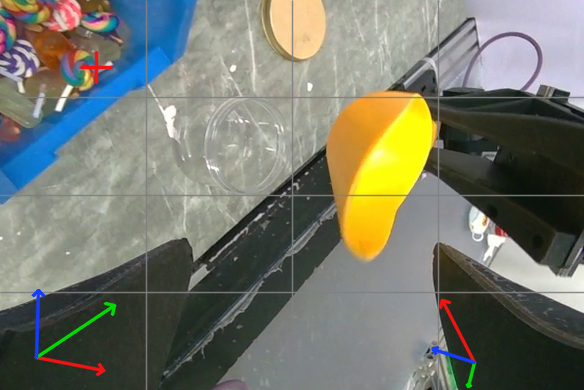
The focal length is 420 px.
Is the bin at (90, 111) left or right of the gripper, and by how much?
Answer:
Left 14.5 centimetres
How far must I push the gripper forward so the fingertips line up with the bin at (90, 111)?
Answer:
12.9 centimetres
